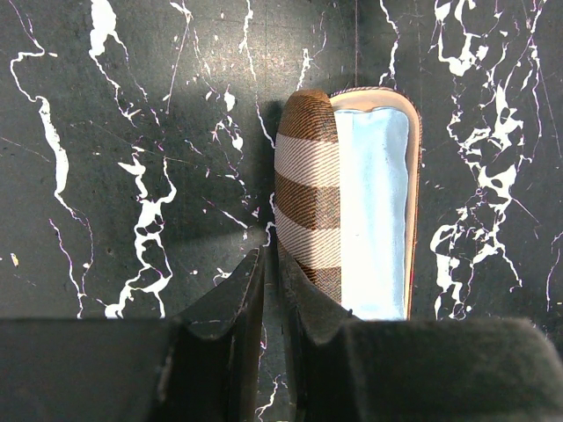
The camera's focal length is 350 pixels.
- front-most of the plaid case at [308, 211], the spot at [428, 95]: plaid case at [308, 211]
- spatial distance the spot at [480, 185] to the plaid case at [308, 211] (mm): 154
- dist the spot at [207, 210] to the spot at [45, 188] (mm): 85
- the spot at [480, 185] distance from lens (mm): 222
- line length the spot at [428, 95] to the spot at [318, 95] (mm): 102
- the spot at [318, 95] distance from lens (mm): 130
